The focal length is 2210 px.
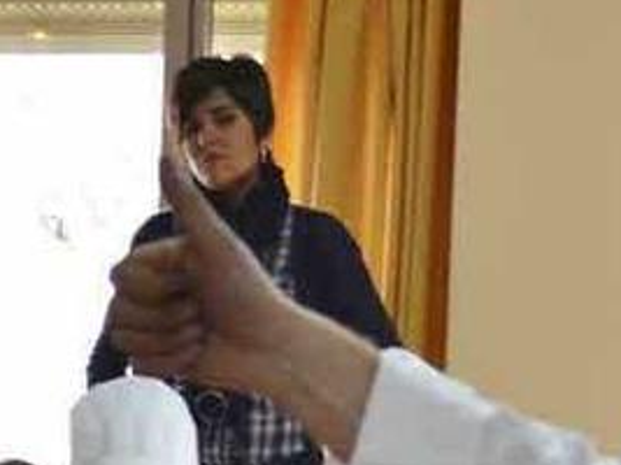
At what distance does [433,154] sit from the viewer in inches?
202

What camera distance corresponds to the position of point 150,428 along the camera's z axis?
3.66 m

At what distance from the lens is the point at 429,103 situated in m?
5.11

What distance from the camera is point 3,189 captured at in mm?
5862

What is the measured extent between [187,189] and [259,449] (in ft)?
9.85

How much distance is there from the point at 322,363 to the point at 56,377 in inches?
179

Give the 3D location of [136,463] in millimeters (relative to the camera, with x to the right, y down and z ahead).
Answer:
(-284, 377, 3591)

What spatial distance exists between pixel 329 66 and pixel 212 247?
3877mm

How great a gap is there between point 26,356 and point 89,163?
0.54 metres

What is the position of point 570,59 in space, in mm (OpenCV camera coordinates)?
(548, -364, 4656)

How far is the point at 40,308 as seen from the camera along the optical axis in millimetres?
5858

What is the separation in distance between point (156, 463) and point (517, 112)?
1.44 m

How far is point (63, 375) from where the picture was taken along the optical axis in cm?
584

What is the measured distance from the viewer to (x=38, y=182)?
19.2 feet

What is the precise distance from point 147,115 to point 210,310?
4.40m

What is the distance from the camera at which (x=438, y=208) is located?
5140 millimetres

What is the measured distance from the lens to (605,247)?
4634mm

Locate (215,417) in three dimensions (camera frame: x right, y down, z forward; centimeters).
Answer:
(-19, 36, 432)
